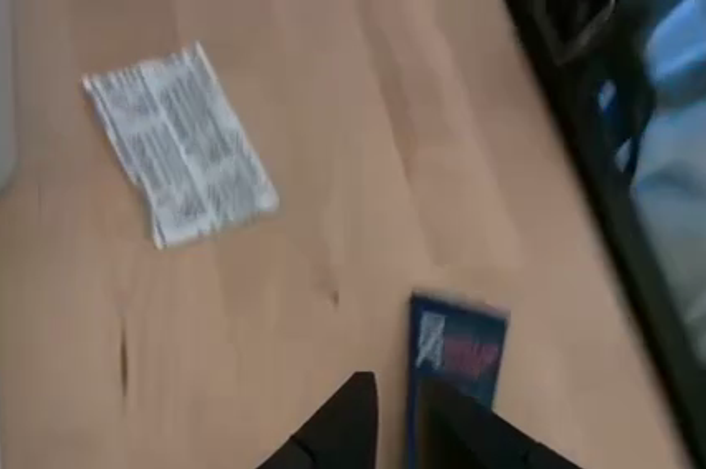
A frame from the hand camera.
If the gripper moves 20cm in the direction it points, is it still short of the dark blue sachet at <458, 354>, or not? No.
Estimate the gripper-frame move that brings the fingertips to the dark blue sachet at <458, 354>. Right by 3.7cm, down by 4.1cm, forward by 10.6cm.
